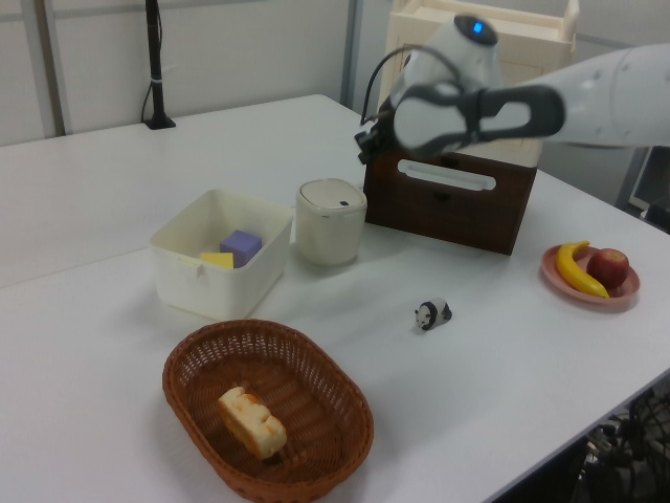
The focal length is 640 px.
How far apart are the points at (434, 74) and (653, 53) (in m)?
0.325
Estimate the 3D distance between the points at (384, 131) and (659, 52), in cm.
47.4
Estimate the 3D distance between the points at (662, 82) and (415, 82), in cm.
39.0
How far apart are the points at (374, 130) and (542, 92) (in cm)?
39.3
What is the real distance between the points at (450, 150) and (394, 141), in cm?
24.1
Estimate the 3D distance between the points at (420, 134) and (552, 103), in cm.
18.7
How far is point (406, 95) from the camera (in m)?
0.866
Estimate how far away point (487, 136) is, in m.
0.785
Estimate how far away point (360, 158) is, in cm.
116.9
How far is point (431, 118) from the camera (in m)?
0.834
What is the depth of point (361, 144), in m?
1.077
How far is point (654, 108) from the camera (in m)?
0.651
